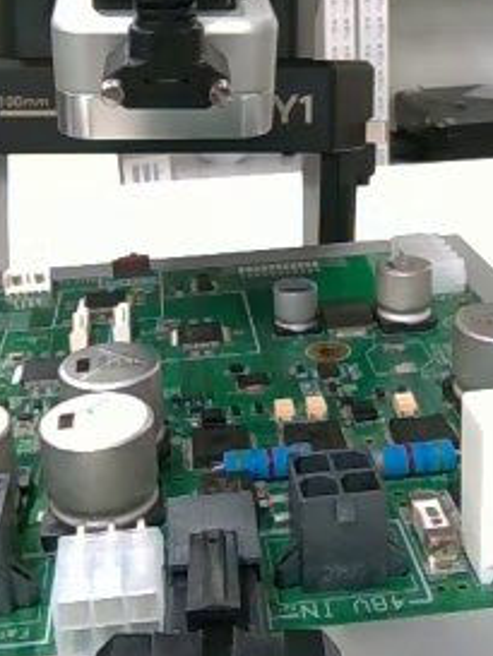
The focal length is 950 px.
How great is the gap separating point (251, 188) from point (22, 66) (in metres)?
0.57

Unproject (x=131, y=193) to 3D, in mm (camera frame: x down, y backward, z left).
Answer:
(-114, -788, 97)

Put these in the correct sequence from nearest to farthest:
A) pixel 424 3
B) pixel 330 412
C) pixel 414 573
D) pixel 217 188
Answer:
pixel 414 573
pixel 330 412
pixel 217 188
pixel 424 3

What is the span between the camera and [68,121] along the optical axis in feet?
0.58

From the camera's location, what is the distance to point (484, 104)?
2.60m

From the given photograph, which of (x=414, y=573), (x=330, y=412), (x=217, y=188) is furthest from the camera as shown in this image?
(x=217, y=188)

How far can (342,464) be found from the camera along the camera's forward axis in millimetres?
150

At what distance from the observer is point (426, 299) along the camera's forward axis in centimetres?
22.0

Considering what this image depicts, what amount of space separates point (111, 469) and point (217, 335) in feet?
0.23

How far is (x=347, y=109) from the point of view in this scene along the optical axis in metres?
0.23

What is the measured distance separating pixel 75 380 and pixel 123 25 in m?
0.07

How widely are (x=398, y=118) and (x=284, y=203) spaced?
205.5 cm

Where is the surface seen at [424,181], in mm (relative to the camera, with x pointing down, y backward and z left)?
(-128, -808, -154)

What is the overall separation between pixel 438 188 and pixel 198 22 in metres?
0.65

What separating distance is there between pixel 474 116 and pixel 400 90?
342 mm

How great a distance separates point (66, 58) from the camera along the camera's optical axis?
0.17 metres

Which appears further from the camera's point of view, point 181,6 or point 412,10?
point 412,10

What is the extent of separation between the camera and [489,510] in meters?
0.14

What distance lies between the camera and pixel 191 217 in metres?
0.72

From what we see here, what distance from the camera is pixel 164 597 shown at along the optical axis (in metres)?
0.13

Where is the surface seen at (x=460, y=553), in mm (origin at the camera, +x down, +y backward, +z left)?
(34, -148, -33)

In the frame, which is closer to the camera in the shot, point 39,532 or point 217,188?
point 39,532
